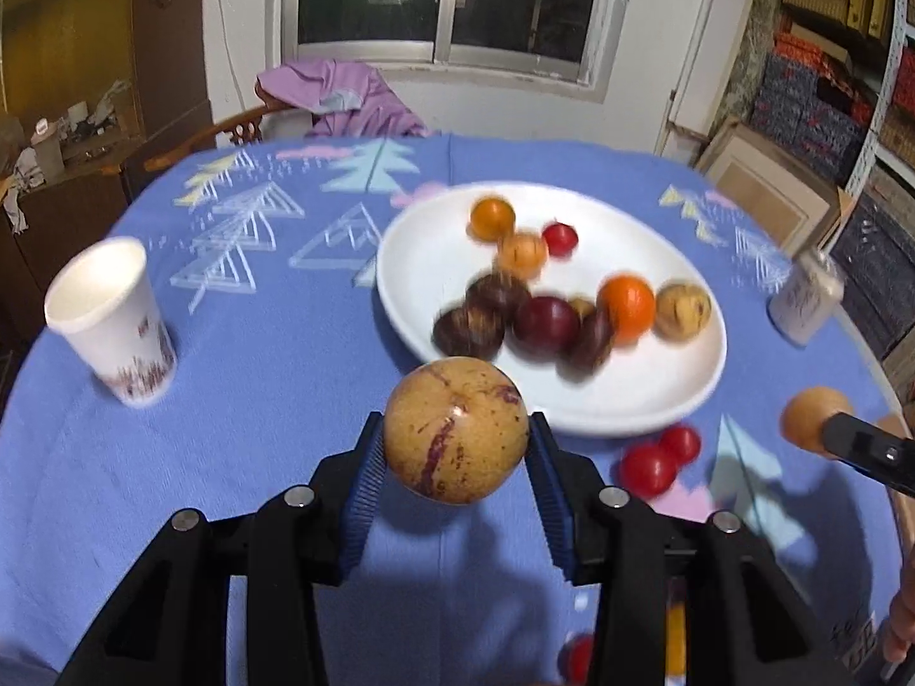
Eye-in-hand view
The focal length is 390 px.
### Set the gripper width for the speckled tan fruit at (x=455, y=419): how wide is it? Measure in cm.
4.1 centimeters wide.

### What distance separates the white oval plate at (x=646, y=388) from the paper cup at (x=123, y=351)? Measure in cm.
~31.2 centimeters

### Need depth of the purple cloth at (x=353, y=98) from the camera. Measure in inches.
I'd estimate 33.0 inches.

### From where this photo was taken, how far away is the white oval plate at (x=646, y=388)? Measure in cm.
22.9 centimeters from the camera.

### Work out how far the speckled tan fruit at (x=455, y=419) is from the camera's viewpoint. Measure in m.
0.100 meters, roughly.

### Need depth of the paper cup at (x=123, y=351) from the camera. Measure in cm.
It's 15.4 centimeters away.

